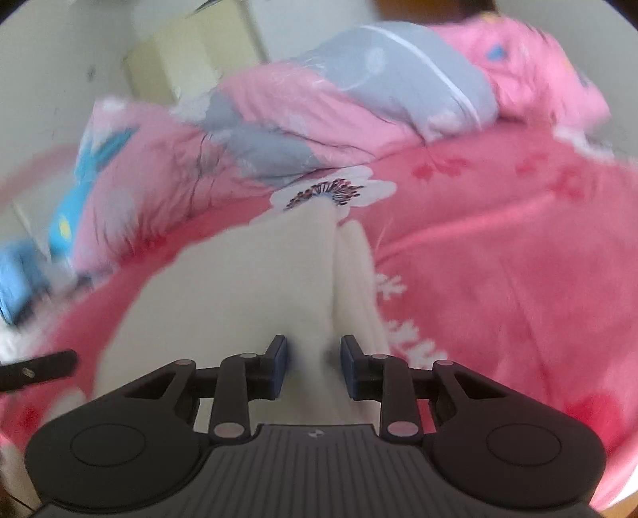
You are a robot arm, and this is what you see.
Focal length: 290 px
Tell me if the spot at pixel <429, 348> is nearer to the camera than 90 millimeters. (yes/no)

no

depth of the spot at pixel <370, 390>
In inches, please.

roughly 3.5 inches

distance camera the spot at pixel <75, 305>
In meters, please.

roughly 0.505 meters

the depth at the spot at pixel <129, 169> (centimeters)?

roughly 48.4 centimeters

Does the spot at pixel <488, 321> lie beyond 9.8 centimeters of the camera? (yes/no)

yes

